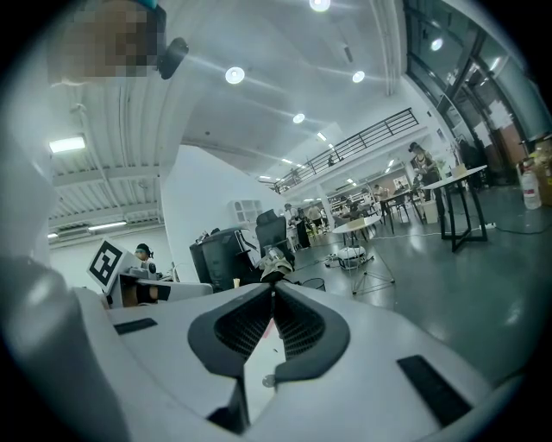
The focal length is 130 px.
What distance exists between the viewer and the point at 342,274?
163.5 centimetres

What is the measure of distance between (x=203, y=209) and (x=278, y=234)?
1930 mm

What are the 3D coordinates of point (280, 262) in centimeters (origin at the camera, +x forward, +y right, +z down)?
(134.8, 6.8, 46.5)

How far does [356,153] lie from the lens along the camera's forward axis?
183.41 inches

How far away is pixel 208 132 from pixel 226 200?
377.5cm

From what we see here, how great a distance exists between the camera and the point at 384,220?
3.196 m

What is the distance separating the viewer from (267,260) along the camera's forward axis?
1.566m

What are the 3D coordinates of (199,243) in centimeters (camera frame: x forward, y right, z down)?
(177.4, -111.2, 36.7)

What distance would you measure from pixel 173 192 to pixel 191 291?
227.1 cm

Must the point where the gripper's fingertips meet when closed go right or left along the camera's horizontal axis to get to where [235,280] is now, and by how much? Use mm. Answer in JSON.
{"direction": "left", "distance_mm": 201}

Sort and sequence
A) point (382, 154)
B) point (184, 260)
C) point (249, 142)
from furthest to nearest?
point (249, 142)
point (382, 154)
point (184, 260)

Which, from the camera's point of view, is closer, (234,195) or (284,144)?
(234,195)

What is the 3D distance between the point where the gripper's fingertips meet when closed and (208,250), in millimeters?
1875

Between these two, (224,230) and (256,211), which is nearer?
(224,230)

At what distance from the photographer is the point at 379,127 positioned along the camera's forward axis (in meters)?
3.812

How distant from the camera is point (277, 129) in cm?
528.3

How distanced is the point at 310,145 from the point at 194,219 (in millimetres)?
6415

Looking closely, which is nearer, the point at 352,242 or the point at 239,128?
the point at 352,242

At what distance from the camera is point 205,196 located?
285.4cm

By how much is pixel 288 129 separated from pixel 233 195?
14.330 ft

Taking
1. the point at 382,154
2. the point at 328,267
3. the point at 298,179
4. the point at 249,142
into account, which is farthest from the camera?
the point at 298,179

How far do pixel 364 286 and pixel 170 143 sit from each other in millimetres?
3029

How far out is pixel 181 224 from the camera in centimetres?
175.5

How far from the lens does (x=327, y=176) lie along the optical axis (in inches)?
224.78

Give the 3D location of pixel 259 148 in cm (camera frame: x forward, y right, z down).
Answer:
(624.9, -78.4, -369.2)

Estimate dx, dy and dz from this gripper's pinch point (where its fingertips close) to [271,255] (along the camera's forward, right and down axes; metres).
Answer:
(1.533, -0.033, 0.408)

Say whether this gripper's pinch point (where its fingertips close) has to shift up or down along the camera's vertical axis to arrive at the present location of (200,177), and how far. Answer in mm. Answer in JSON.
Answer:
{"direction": "up", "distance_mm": 1086}
